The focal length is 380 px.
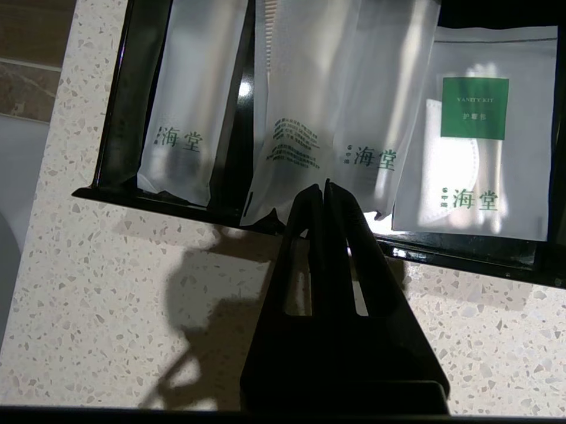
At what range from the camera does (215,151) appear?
183 millimetres

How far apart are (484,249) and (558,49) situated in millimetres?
96

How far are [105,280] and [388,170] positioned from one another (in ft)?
0.52

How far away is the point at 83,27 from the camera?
22.0 centimetres

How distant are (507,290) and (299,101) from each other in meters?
0.14

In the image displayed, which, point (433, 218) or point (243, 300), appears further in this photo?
point (243, 300)

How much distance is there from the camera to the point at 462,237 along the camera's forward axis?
176 millimetres

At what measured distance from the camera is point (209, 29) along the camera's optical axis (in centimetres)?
18.2

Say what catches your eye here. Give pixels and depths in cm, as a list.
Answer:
- narrow pouch (180, 100): 18.1 cm

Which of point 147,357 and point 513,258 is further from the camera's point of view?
point 147,357

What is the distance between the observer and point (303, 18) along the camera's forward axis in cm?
16.8

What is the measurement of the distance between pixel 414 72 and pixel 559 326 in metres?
0.14

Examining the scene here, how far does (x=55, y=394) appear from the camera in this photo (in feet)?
0.69

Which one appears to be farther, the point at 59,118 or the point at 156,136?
the point at 59,118

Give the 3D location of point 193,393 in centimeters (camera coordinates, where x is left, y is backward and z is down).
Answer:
(4.8, -20.3, 9.6)

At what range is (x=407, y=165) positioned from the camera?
0.17 m

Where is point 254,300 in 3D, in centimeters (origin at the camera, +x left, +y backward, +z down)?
(1.5, -20.2, 4.7)

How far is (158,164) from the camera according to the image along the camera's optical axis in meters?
0.18
